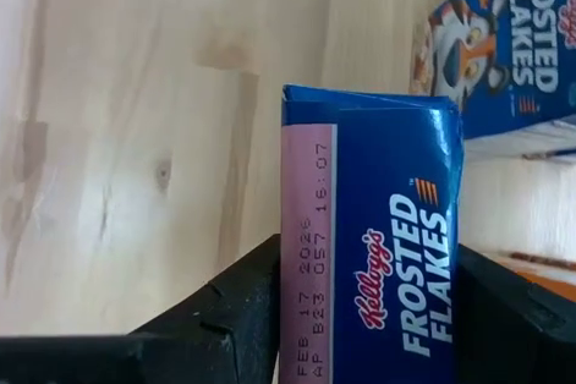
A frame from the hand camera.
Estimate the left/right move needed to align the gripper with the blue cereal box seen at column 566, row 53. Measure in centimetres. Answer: 6.2cm right.
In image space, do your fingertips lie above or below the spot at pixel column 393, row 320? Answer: In the photo, the fingertips are above the spot at pixel column 393, row 320.
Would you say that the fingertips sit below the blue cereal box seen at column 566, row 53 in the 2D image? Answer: Yes.
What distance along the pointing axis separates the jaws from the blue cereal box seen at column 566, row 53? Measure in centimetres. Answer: 3.1cm from the fingertips.
